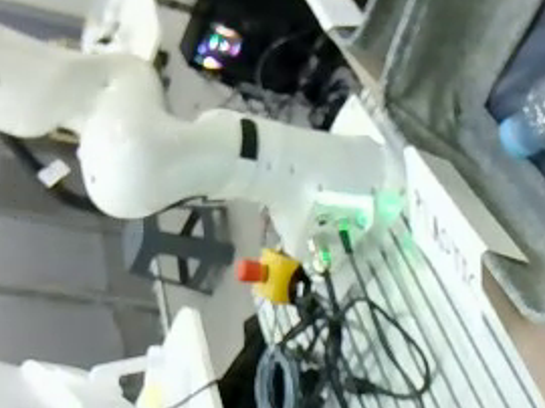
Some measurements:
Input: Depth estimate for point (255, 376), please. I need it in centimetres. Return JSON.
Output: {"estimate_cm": 123.0}
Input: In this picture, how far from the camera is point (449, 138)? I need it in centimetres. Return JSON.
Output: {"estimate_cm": 62.0}
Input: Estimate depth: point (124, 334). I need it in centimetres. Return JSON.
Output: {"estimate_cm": 365.4}
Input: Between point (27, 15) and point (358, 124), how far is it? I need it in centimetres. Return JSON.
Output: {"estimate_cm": 468.4}
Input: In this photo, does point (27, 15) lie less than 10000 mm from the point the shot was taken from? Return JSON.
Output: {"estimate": true}
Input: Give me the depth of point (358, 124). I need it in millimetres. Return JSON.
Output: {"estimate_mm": 1053}
